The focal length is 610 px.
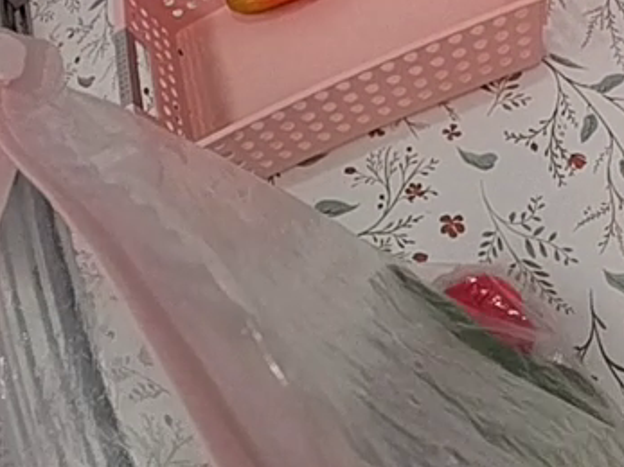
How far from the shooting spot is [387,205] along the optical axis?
16.09 inches

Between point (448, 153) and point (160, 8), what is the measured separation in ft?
0.926

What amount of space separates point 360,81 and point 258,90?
5.35 inches

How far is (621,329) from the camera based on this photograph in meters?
0.327

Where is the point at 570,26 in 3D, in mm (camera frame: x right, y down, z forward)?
(186, -156, 405)

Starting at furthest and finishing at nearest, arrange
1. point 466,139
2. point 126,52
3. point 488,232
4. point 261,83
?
point 261,83 → point 126,52 → point 466,139 → point 488,232

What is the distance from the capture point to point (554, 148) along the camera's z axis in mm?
380

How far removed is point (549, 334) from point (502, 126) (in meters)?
0.145

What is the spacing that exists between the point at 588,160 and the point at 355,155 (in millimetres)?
161

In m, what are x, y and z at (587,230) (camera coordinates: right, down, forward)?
(0.170, -0.003, 0.354)

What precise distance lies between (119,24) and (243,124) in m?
0.169

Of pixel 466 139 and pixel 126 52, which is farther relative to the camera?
pixel 126 52

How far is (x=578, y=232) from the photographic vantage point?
1.169 feet

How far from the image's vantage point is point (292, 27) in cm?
48.9

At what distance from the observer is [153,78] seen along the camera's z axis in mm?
459

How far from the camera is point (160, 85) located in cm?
46.6

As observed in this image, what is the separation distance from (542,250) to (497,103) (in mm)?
112

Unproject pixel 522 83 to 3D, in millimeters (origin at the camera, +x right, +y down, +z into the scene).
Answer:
(145, -107, 404)

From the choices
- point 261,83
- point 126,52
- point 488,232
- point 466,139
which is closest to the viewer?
point 488,232

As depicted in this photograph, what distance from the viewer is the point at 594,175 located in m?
0.364

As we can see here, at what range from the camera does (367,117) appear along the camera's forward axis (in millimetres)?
406

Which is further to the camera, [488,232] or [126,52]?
[126,52]

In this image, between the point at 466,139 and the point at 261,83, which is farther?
the point at 261,83
